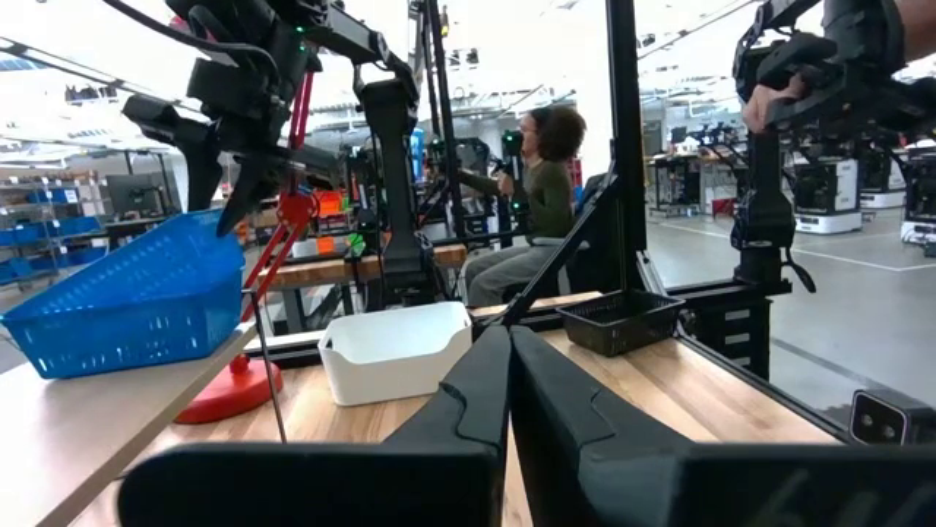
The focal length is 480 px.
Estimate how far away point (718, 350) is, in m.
0.826
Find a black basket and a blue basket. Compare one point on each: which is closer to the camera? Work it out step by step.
Black basket: pixel (619, 322), depth ≈ 64.2 cm
Blue basket: pixel (144, 309), depth ≈ 37.8 cm
Compare the depths: 37.8 < 64.2
Closer to the camera: blue basket
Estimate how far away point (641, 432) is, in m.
0.060
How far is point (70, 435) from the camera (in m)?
0.292
